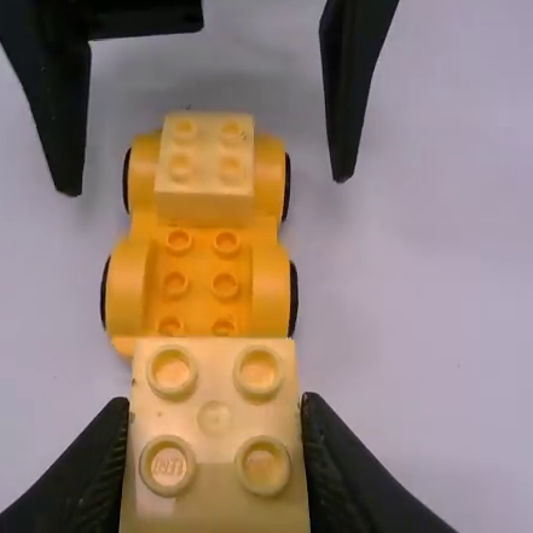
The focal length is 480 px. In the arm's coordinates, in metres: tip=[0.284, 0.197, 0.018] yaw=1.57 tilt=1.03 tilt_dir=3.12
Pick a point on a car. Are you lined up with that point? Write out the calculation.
Car: at (202, 274)
Going straight down, the gripper lands at: (214, 422)
Gap right in the picture ≈ -0.002 m
Gap up in the picture ≈ 0.054 m
Picture right, in the arm's axes = (cos(yaw), sin(yaw)) = (cos(1.57), sin(1.57)) = (0.001, 1.000)
Picture up, in the arm's axes = (-sin(yaw), cos(yaw)) = (-1.000, 0.001)
Move = gap right * picture right + gap up * picture up = -0.002 * (0.001, 1.000) + 0.054 * (-1.000, 0.001) = (-0.054, -0.002) m
New position = tip + move = (0.284, 0.197) + (-0.054, -0.002) = (0.230, 0.195) m
Distance to move = sqrt((-0.054)^2 + (-0.002)^2) = 0.054 m
Lined up (within 0.02 m)? 0.054 >= 0.02, so no
